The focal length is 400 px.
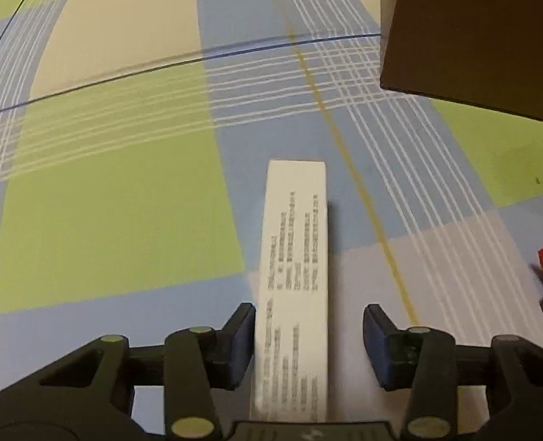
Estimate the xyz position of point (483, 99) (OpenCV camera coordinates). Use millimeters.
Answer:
(147, -85, 247)

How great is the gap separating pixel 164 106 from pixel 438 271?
0.653 ft

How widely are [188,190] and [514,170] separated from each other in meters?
0.20

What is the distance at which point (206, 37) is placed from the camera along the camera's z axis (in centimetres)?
29.8

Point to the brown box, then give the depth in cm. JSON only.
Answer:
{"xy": [538, 47], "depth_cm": 19.7}

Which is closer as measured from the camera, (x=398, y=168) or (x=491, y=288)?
(x=491, y=288)

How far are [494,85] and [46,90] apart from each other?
0.33 metres

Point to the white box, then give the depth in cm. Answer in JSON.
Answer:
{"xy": [296, 270], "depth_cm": 15.0}

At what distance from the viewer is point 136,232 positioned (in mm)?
211

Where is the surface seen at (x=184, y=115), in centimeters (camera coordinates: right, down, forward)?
(-5.7, -6.8, 25.4)

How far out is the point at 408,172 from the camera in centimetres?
22.6

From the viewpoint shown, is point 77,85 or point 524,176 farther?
point 77,85

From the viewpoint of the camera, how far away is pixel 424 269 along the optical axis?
0.635ft

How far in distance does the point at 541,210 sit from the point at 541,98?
8.7 centimetres

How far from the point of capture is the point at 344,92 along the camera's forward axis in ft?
0.86

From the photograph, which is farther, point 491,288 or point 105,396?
point 491,288

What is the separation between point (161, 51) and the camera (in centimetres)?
29.0

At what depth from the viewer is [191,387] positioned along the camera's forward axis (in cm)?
7.7

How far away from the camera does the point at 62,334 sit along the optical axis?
0.18m
